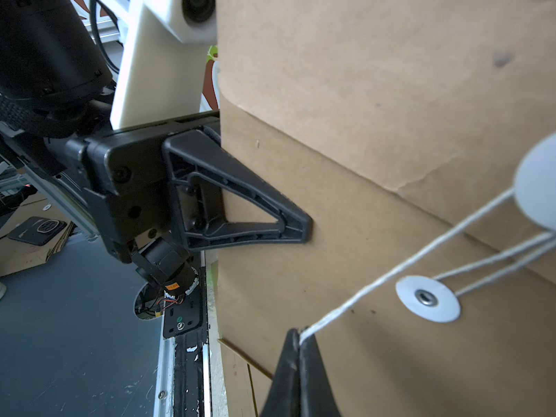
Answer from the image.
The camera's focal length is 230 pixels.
The range from the camera to point (88, 58) is 0.153m.
Between point (509, 199) and point (43, 401), the one lying at greater depth is point (43, 401).
From the lens, point (292, 97) is about 0.086m away.
Measured from the camera, point (179, 131) is 0.123m away.
The estimated depth of point (51, 380) from the camera is 0.452m.
In the real scene, point (51, 380) and point (292, 97) are separated by 0.634m, point to point.
Relative to the camera, point (179, 374) sits at a depth of 0.414m.
